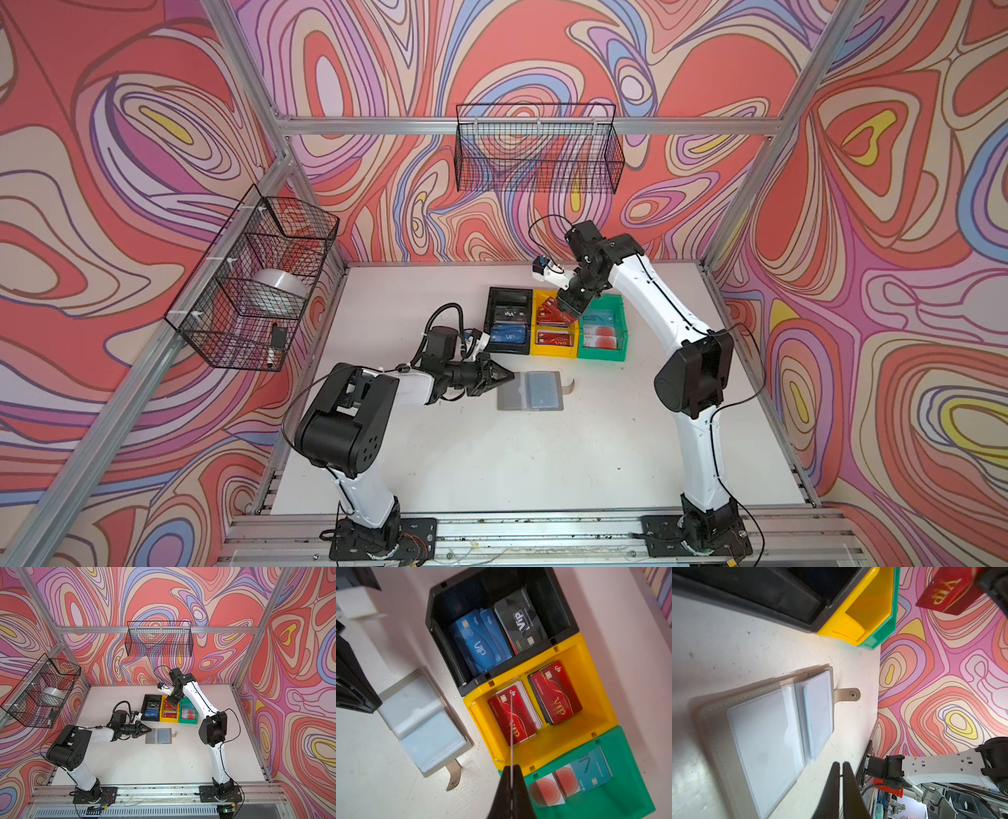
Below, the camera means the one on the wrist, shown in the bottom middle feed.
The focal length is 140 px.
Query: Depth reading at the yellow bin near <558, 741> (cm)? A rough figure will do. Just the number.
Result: 19
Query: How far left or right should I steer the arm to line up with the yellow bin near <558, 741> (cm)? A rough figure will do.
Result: right 6
